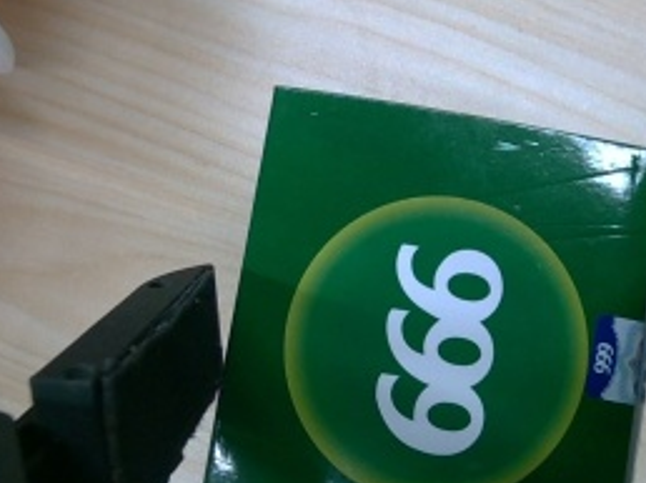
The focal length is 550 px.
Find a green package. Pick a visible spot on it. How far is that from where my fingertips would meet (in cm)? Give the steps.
Where the fingertips would meet: pixel (435, 289), depth ~ 11.2 cm
Green package: pixel (431, 396), depth ~ 9.6 cm
Forward = object depth - fingertip depth = 9.6 - 11.2 = -1.6 cm
Right of the fingertips ~ -0.2 cm
Down from the fingertips ~ 1.8 cm
Distance = sqrt(forward**2 + right**2 + down**2) = sqrt((-1.6)**2 + (-0.2)**2 + 1.8**2) = 2.4 cm
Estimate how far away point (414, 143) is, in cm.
9.9
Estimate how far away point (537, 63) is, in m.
0.18
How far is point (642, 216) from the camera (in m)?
0.10
